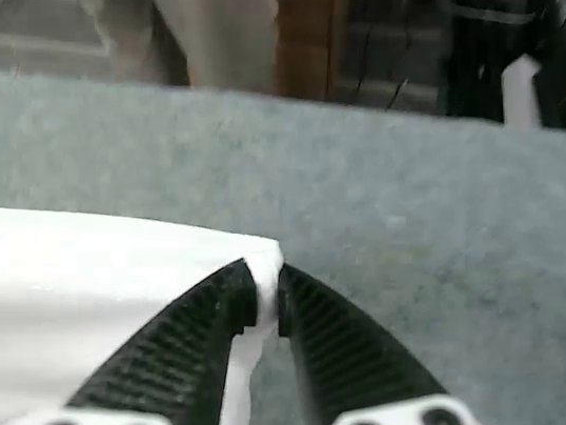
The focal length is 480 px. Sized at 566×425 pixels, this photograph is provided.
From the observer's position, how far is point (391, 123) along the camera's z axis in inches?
15.82

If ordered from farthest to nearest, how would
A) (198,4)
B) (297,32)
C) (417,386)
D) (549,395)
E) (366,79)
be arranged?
1. (366,79)
2. (297,32)
3. (198,4)
4. (549,395)
5. (417,386)

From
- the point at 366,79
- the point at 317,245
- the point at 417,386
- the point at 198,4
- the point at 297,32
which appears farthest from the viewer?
the point at 366,79

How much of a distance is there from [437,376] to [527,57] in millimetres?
903

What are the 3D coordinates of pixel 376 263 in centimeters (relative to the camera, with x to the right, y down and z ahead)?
(6.8, 3.7, 35.2)

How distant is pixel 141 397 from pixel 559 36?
1.119 meters

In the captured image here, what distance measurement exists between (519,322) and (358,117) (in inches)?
7.89

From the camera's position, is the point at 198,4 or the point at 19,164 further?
the point at 198,4

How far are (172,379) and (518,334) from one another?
29.3cm

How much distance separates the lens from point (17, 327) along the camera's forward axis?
19.4cm

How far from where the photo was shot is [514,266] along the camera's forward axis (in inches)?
13.34

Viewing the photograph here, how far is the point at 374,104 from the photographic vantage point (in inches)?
44.61

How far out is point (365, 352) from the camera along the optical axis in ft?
0.323

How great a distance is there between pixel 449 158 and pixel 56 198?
0.328 metres

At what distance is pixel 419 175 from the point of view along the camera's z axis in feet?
1.242

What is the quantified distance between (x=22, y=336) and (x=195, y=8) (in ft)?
1.818

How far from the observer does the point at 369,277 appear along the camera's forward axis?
34.8 cm

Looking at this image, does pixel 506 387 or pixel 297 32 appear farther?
pixel 297 32

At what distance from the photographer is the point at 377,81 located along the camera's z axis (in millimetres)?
1157

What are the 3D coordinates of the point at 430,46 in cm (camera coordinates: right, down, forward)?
(36.7, -41.2, 116.9)

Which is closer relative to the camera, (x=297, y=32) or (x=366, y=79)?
(x=297, y=32)

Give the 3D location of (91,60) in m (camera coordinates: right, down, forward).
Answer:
(-0.532, -0.421, 1.320)

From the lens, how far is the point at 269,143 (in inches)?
16.00
